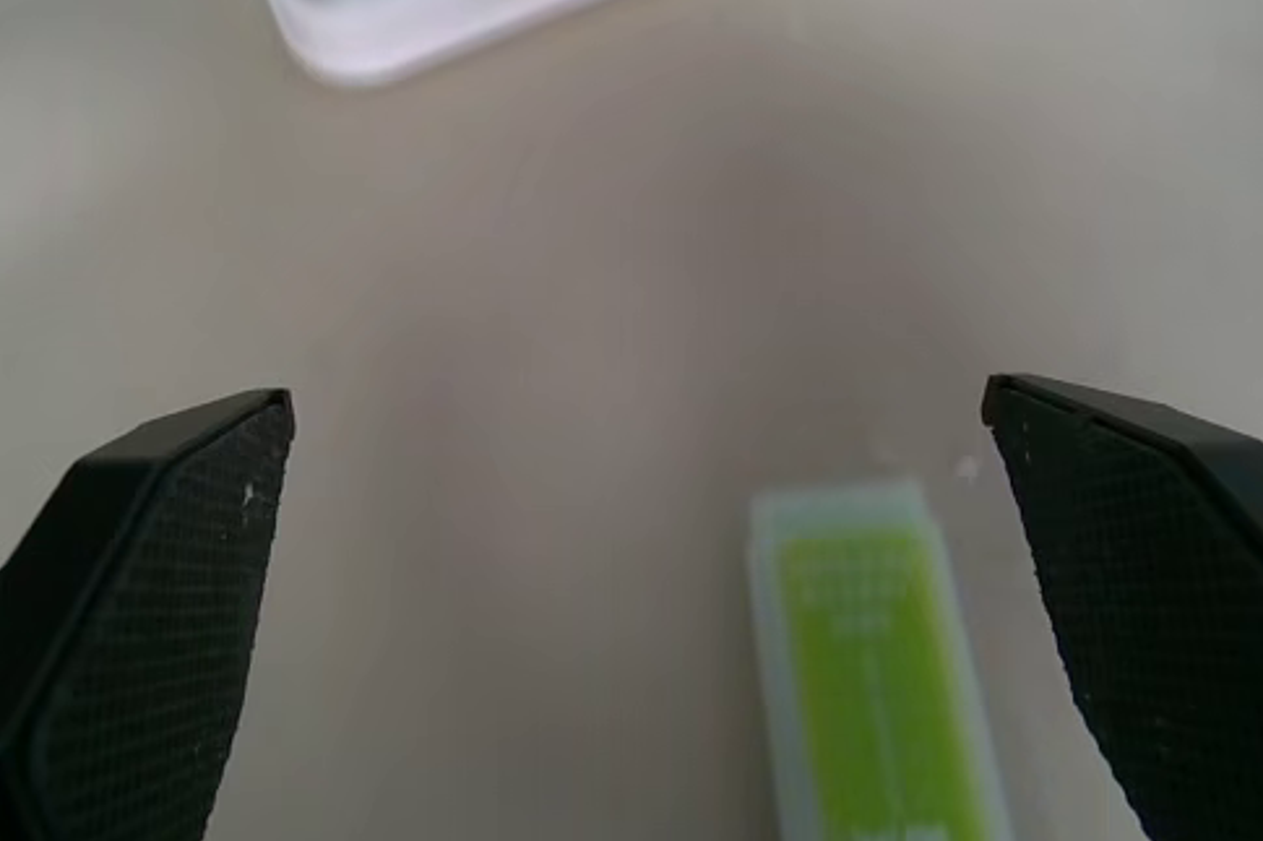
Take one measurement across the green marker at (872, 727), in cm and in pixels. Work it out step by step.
True span ~ 2.7 cm
Edge pixels: (769, 741), (985, 713)
Span in pixels = sqrt((985 - 769)**2 + (741 - 713)**2) = 218 px
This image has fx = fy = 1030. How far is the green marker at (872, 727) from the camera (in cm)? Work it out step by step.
Distance = focal length * true span / span in pixels = 1030 * 2.7 / 218 = 12.8 cm
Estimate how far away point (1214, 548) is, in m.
0.068
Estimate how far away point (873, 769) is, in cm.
12.4
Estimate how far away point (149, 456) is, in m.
0.075
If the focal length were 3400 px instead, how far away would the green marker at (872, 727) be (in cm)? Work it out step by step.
Distance = focal length * true span / span in pixels = 3400 * 2.7 / 218 = 42.1 cm
